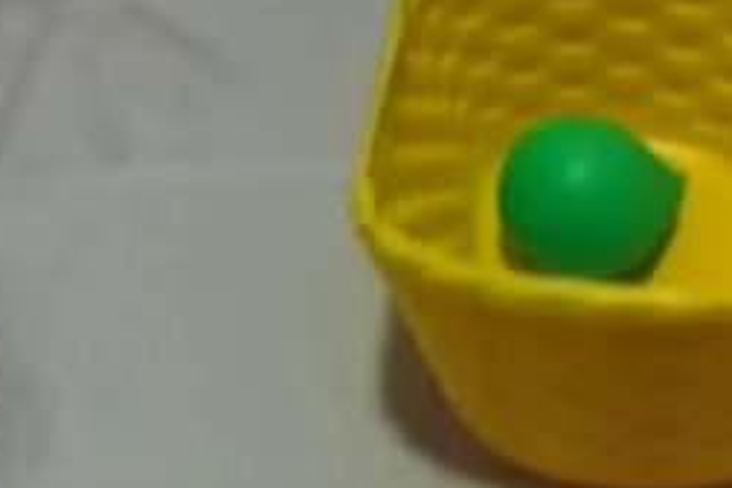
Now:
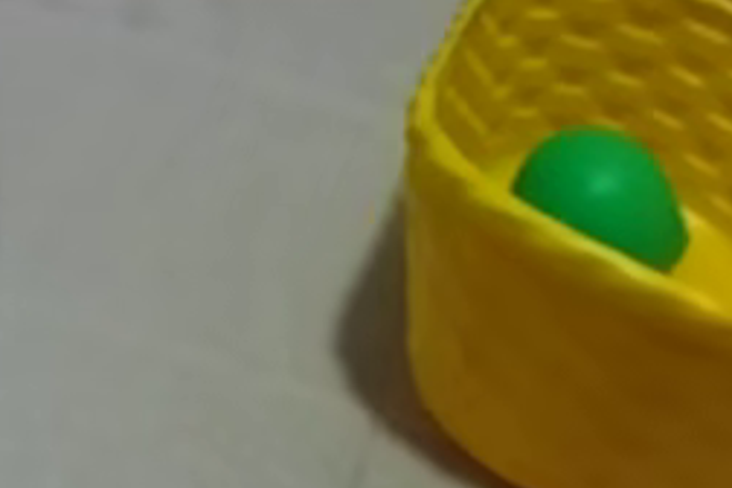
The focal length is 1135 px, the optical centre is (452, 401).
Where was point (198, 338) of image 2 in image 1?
[258, 446]
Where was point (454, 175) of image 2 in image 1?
[408, 260]
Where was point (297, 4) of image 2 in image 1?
[256, 77]
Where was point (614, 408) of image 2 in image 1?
[633, 402]
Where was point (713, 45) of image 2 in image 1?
out of view
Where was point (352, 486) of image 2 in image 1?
out of view
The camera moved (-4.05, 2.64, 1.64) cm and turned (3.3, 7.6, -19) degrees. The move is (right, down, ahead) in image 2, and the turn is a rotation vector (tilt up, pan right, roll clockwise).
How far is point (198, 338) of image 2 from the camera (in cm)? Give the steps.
Match in image 1: (258, 446)
Lens distortion: small
With the camera's turn undone = (258, 446) rotated by (-3.3, -7.6, 19) degrees = (85, 420)
Shift in x = 85 − 198 = -113 px
Pixels from centre = 85 − 452 = -367 px
Depth = (focal length × move right − pixels from centre × move ahead) / shift = (1135 × (-4.05) − (-367) × 1.64) / (-113) = (-4596.75 − (-601.88)) / (-113) = -3994.87 / (-113) = 35.4 cm
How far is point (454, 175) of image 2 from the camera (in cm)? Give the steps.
Match in image 1: (408, 260)
Lens distortion: small
With the camera's turn undone = (408, 260) rotated by (-3.3, -7.6, 19) degrees = (297, 292)
Shift in x = 297 − 454 = -157 px
Pixels from centre = 297 − 452 = -155 px
Depth = (focal length × move right − pixels from centre × move ahead) / shift = (1135 × (-4.05) − (-155) × 1.64) / (-157) = (-4596.75 − (-254.2)) / (-157) = -4342.55 / (-157) = 27.7 cm
